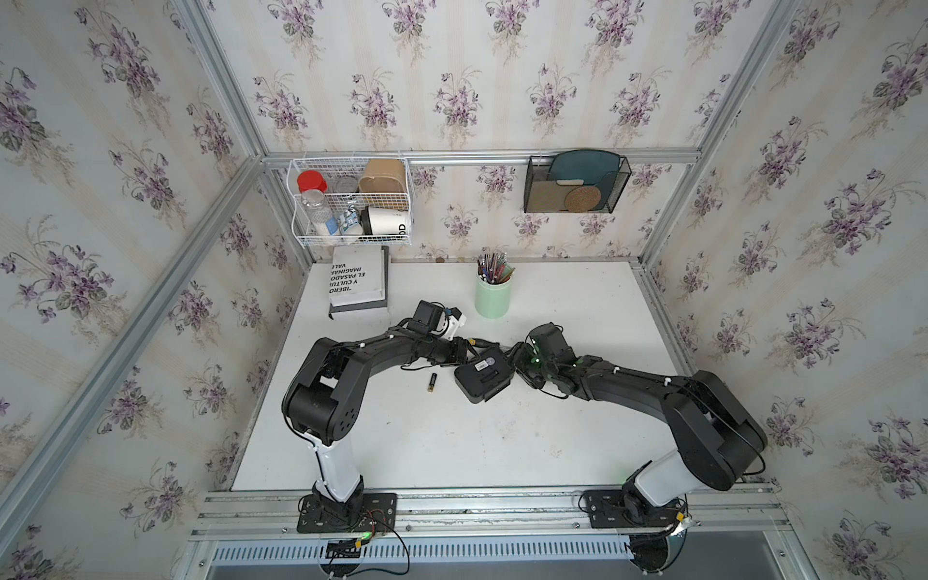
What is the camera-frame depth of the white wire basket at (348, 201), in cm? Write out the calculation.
True span ≈ 23.5 cm
Edge pixels: (348, 157), (349, 245)
Span in pixels = √((349 − 348)² + (245 − 157)²) = 88 px
Focal length ≈ 350 px
Depth = focal length × true span ÷ span in pixels = 350 × 23.5 ÷ 88 = 93.5 cm
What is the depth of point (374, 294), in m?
1.04
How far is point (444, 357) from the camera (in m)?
0.84
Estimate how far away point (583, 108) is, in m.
0.91
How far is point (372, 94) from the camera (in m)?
0.87
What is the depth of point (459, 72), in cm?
84.1
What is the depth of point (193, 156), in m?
0.75
